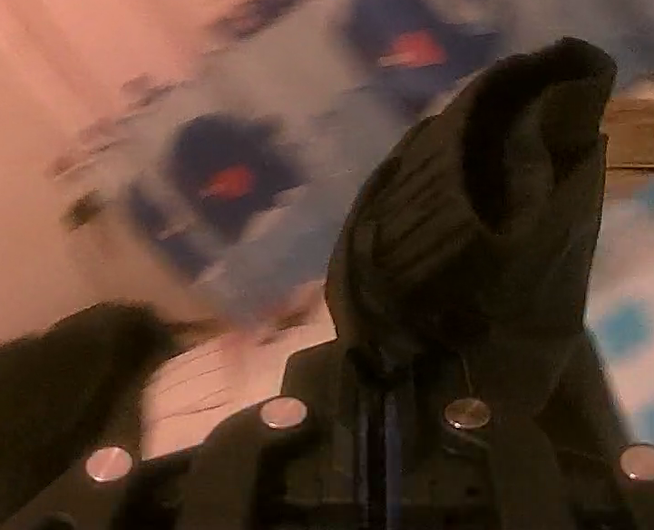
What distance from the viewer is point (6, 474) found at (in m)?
0.850

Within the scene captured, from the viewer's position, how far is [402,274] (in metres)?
0.102

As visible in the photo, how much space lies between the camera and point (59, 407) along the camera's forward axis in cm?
91.8

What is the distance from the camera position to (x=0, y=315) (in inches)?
44.85

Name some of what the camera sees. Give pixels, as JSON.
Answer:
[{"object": "sleeve cuff", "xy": [491, 196]}]

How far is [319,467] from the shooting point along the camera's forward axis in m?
0.085

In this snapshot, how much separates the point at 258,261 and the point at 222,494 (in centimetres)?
94.7

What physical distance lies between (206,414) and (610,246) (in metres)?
0.645

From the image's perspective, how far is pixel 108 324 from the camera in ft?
3.273

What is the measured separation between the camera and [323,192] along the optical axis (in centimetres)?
95.3

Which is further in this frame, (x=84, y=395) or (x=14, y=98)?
(x=14, y=98)

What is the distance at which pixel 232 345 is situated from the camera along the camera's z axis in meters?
0.991

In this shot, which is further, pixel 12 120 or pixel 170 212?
pixel 12 120

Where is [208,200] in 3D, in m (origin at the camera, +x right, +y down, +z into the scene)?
(-0.211, -0.110, 0.971)

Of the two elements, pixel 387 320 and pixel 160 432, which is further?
pixel 160 432

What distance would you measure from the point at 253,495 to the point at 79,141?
3.253ft

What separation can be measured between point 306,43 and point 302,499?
82.6cm

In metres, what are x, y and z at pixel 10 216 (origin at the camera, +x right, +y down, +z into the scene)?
(-0.824, -0.090, 1.283)
